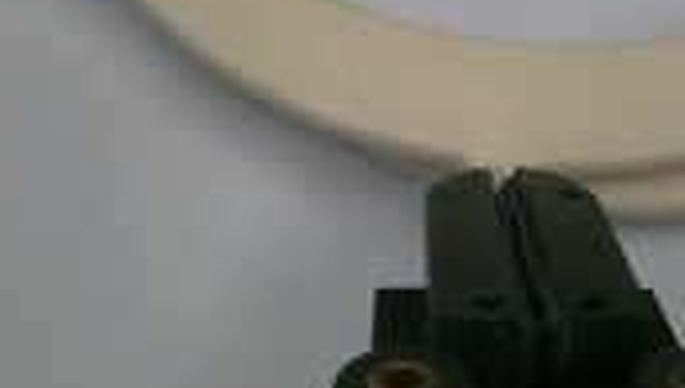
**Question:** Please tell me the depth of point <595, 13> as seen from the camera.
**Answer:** about 5.1 inches

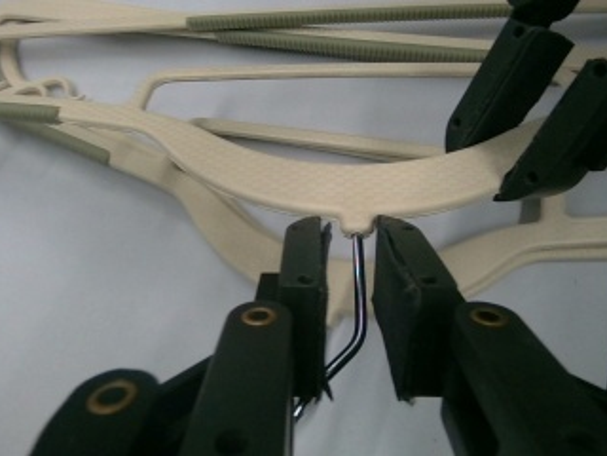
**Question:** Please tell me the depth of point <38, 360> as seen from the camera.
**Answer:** about 6.2 inches

